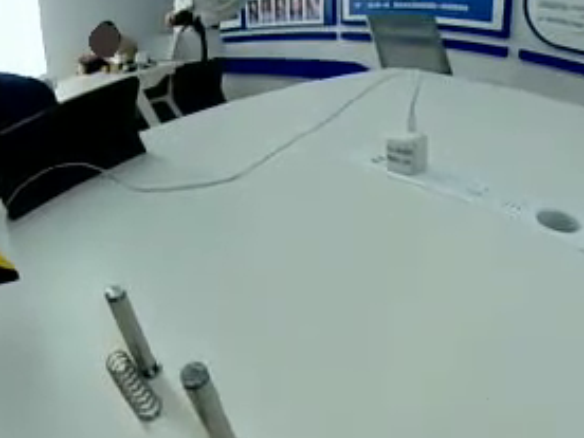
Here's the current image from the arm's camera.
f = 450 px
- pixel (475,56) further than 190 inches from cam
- No
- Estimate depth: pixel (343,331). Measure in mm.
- 252 millimeters from the camera.
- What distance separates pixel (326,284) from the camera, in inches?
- That's 11.6 inches.
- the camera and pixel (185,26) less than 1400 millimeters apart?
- No
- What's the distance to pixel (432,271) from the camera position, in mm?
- Around 293 millimeters.
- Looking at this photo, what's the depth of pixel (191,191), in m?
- Estimated at 0.479 meters.
